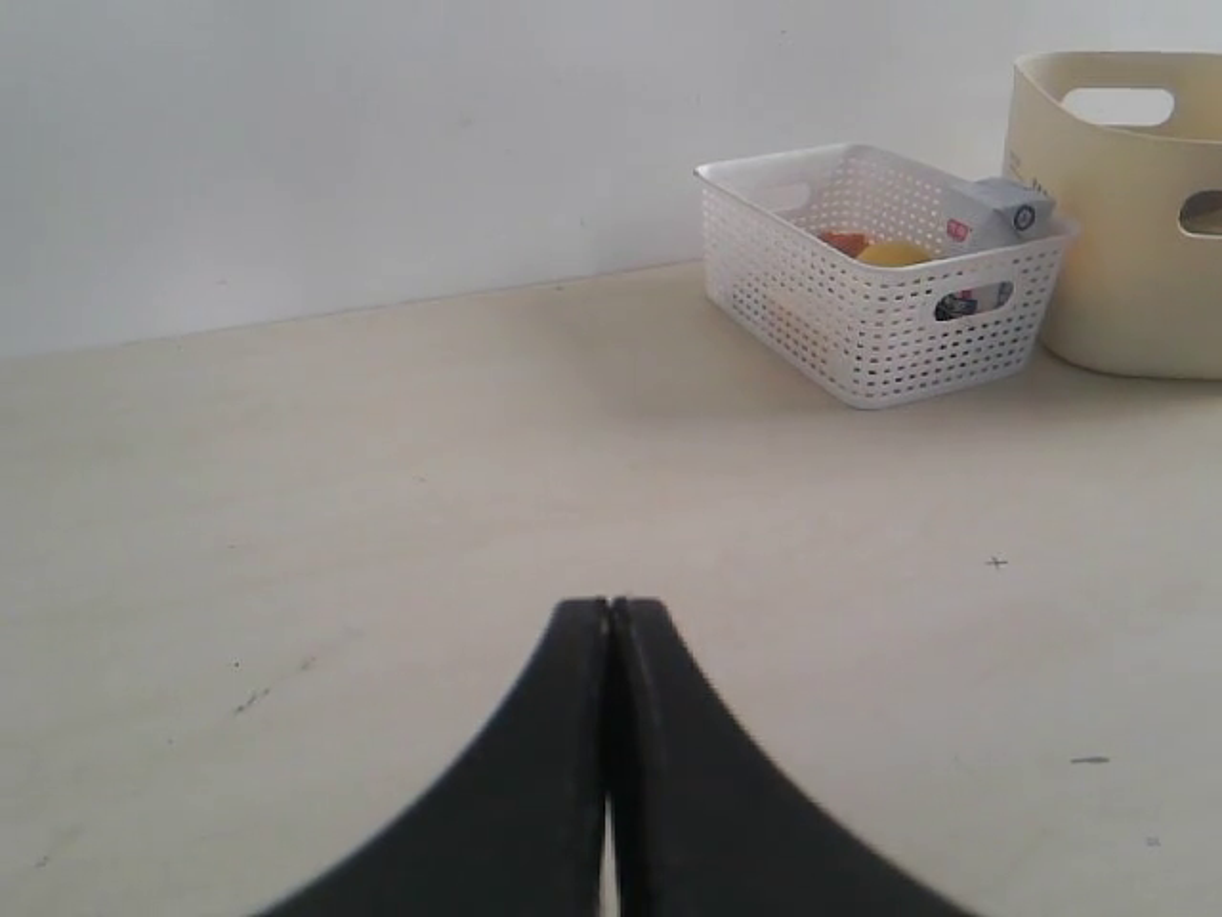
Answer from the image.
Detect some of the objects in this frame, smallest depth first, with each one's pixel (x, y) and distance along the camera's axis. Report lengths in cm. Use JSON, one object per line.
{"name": "white plastic basket", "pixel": [869, 337], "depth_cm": 51.2}
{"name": "beige bucket", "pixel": [1140, 287], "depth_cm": 52.9}
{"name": "yellow object", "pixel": [894, 253], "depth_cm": 60.0}
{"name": "red object", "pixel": [852, 245], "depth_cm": 68.1}

